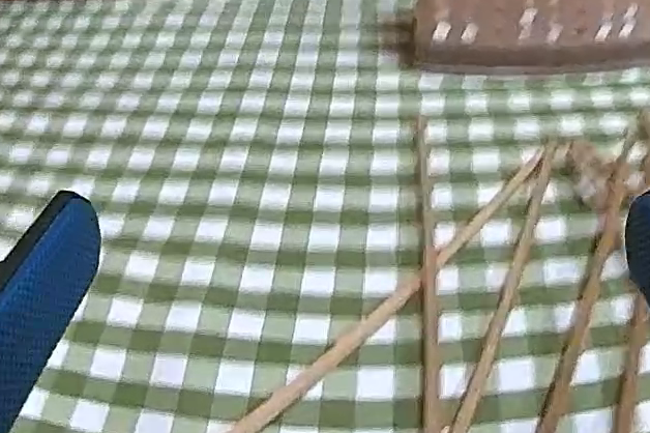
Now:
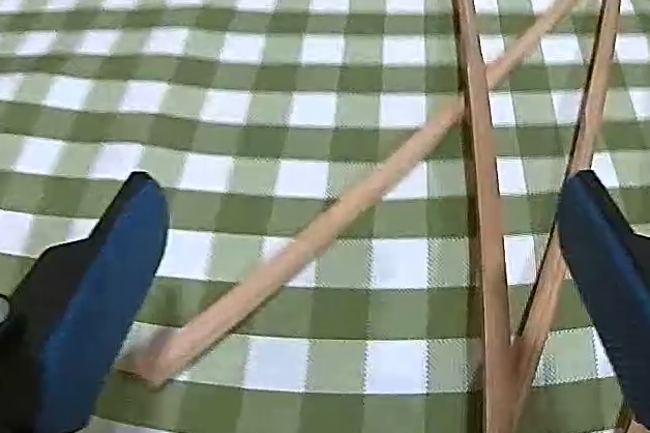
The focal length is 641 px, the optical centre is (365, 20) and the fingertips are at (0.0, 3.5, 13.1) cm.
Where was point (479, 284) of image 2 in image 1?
[425, 396]
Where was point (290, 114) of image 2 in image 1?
[302, 284]
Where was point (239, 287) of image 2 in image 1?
[271, 398]
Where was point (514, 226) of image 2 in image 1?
[451, 359]
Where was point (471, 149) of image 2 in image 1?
[424, 310]
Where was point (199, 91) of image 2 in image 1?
[237, 267]
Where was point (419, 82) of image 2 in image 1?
[392, 260]
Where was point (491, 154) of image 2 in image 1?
[436, 314]
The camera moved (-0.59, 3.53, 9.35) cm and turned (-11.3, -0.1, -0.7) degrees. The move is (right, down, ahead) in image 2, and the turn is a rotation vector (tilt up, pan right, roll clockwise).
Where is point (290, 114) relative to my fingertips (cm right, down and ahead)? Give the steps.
Match in image 1: (302, 284)
Lens distortion: too large to triangulate
Depth by eye ~ 20.1 cm
Right of the camera = (x - centre x) * depth / focal length = (290 - 365) * 20.1 / 641 = -2.4 cm
Down from the camera = (y - centre y) * depth / focal length = (114 - 20) * 20.1 / 641 = 2.9 cm
Offset = (right, down, depth) - fingertips = (-2.4, 2.9, 20.1) - (0.0, 3.5, 13.1) = (-2.4, -0.6, 7.0) cm
Between the fingers? no
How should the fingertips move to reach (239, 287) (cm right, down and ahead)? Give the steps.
Match in image 1: (271, 398)
Lens distortion: too large to triangulate
Depth by eye ~ 14.8 cm
Right of the camera ~ -3.2 cm
Down from the camera ~ 6.7 cm
Offset = (right, down, depth) - fingertips = (-3.2, 6.7, 14.8) - (0.0, 3.5, 13.1) = (-3.2, 3.2, 1.7) cm
Between the fingers? no
